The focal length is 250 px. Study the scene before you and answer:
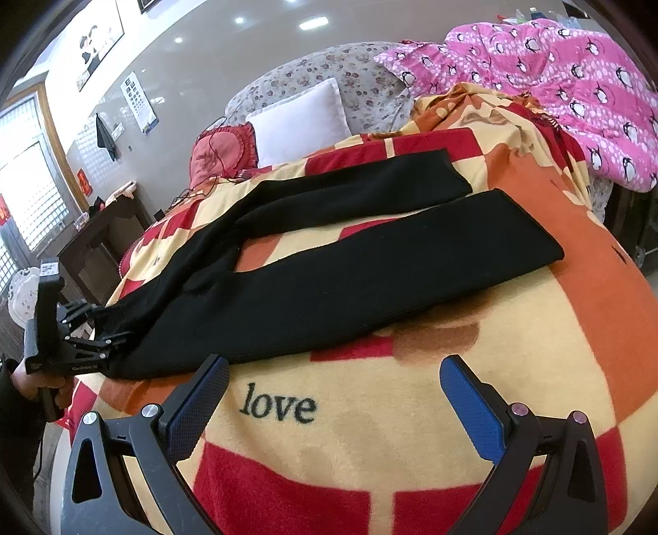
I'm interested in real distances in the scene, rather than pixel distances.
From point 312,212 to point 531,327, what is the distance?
245 mm

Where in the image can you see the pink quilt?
(576, 90)

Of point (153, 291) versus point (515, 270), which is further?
point (153, 291)

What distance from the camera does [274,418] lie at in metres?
0.14

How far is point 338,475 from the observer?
0.329ft

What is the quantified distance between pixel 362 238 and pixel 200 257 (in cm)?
20.1

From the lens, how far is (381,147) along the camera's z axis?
1.038ft

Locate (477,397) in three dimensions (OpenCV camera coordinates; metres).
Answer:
(0.051, 0.041, 0.073)

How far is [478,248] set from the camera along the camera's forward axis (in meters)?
0.16

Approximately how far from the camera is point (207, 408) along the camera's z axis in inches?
3.28

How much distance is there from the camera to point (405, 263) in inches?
7.04

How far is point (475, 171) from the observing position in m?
0.24

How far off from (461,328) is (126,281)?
0.58 metres

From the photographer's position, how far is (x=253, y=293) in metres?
0.22

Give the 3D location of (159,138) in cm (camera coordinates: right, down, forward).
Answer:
(-117.5, -97.3, 119.0)

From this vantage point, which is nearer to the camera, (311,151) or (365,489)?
(365,489)

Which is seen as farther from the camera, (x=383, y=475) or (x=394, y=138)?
(x=394, y=138)

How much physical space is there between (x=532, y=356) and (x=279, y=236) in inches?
10.92
